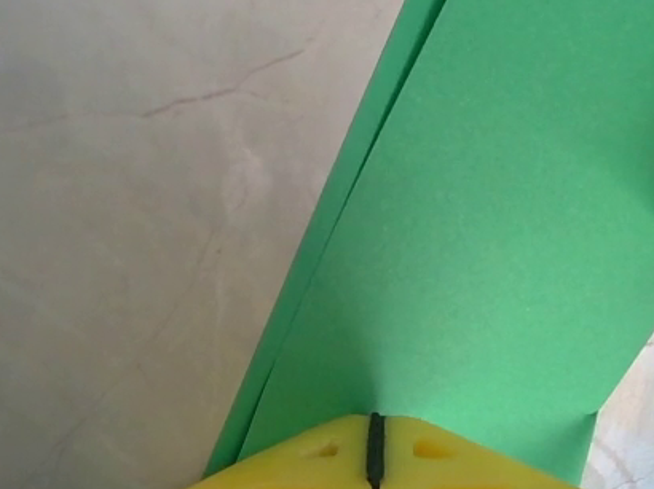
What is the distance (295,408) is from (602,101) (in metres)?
0.060

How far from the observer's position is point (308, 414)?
0.272 feet

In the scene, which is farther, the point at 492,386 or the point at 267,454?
the point at 492,386

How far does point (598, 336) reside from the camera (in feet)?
0.380

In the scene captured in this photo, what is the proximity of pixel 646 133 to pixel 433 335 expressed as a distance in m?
0.047

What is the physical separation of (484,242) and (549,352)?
0.034 metres

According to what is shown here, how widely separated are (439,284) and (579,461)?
3.01 inches

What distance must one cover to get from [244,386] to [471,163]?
3.9cm

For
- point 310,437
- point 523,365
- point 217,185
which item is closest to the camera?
point 217,185

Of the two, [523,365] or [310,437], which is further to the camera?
[523,365]

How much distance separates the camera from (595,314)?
0.111 m

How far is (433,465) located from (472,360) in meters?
0.026

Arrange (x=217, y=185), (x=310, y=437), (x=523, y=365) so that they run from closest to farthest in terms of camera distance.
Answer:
(x=217, y=185) < (x=310, y=437) < (x=523, y=365)

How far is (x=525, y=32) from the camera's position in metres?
0.074

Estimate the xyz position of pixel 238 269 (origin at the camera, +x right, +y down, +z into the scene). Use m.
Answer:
(-0.009, 0.003, 0.067)

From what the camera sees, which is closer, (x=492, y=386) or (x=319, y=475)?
(x=319, y=475)

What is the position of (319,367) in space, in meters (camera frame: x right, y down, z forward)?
(-0.001, 0.015, 0.080)

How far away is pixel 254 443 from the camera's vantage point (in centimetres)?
8.0

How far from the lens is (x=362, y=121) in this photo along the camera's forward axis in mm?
68

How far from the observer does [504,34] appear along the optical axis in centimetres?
7.3

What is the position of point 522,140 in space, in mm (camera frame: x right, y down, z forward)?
(26, -14, 82)

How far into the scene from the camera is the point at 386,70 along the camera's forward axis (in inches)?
2.65

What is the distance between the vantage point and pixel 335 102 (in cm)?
6.5
